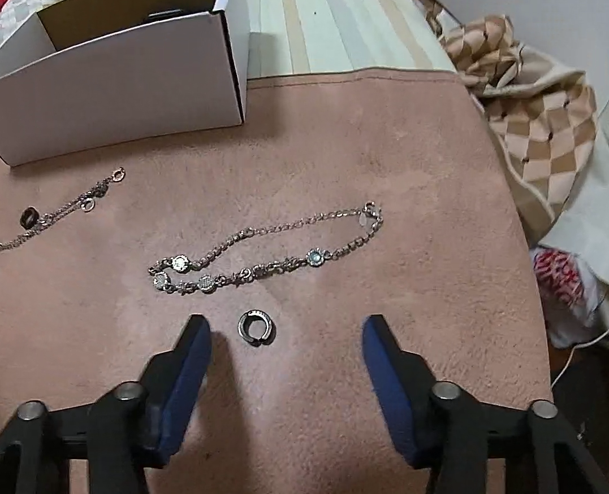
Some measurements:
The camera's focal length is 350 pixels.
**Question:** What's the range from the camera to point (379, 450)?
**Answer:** 10.8 centimetres

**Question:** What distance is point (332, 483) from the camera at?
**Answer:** 10.3 centimetres

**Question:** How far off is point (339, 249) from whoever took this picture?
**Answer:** 14.5 centimetres

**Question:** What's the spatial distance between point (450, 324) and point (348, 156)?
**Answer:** 9.4 centimetres

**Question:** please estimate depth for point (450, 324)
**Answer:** 13.0 centimetres

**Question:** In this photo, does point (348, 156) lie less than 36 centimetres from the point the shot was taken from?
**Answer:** yes

